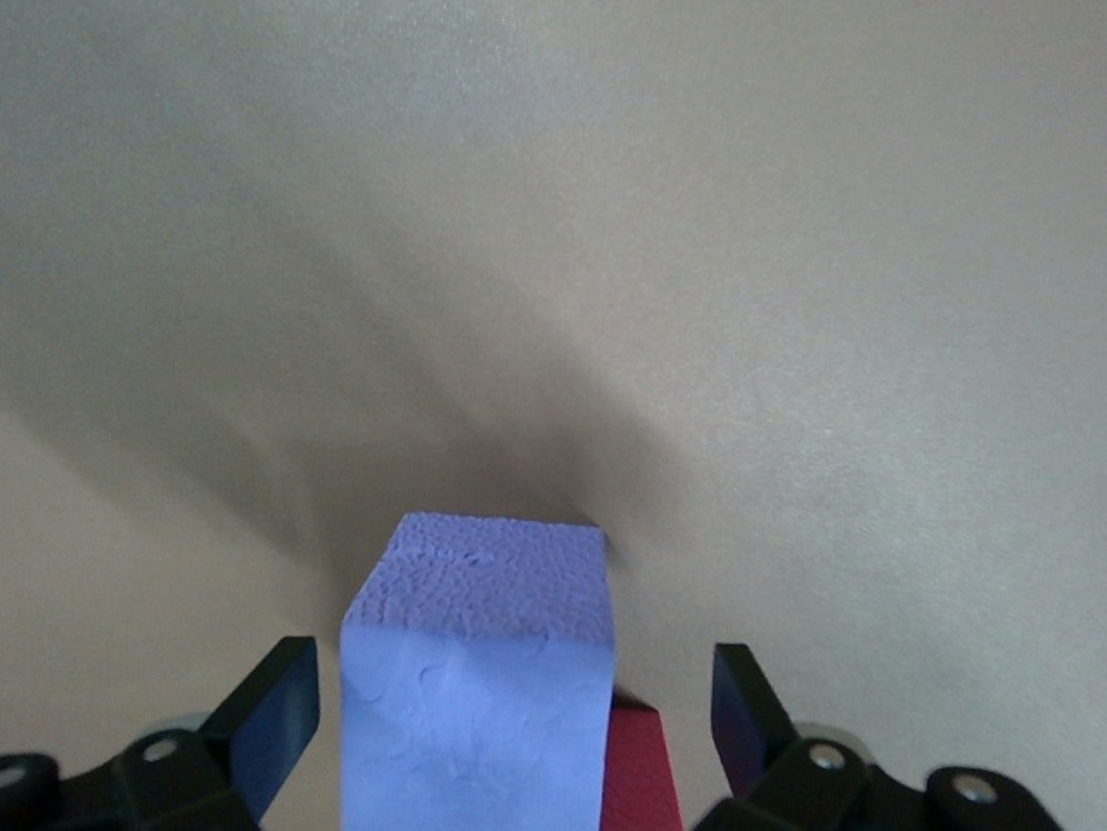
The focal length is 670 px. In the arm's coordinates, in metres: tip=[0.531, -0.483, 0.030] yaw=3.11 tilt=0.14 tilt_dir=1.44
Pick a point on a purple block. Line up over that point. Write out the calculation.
Purple block: at (486, 677)
Where the gripper would land: (516, 676)
Offset right in the image ≈ -0.005 m
Offset up in the image ≈ 0.016 m
Image right, in the arm's axes = (cos(yaw), sin(yaw)) = (cos(3.11), sin(3.11)) = (-1.000, 0.032)
Image up, in the arm's axes = (-sin(yaw), cos(yaw)) = (-0.032, -1.000)
Move = offset right × image right + offset up × image up = -0.005 × (-1.000, 0.032) + 0.016 × (-0.032, -1.000) = (0.004, -0.016) m
Target = tip + move = (0.531, -0.483) + (0.004, -0.016) = (0.535, -0.499) m
Distance to move = √(0.004² + (-0.016)²) = 0.016 m
Lined up before moving (within 0.02 m)? 0.016 < 0.02, so yes
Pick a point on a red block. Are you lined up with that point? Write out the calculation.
Red block: at (642, 773)
Where the gripper would land: (516, 676)
Offset right in the image ≈ 0.032 m
Offset up in the image ≈ -0.036 m
Image right, in the arm's axes = (cos(yaw), sin(yaw)) = (cos(3.11), sin(3.11)) = (-1.000, 0.032)
Image up, in the arm's axes = (-sin(yaw), cos(yaw)) = (-0.032, -1.000)
Move = offset right × image right + offset up × image up = 0.032 × (-1.000, 0.032) + (-0.036) × (-0.032, -1.000) = (-0.031, 0.037) m
Target = tip + move = (0.531, -0.483) + (-0.031, 0.037) = (0.500, -0.446) m
Distance to move = √((-0.031)² + 0.037²) = 0.048 m
Lined up (within 0.02 m)? 0.048 ≥ 0.02, so no
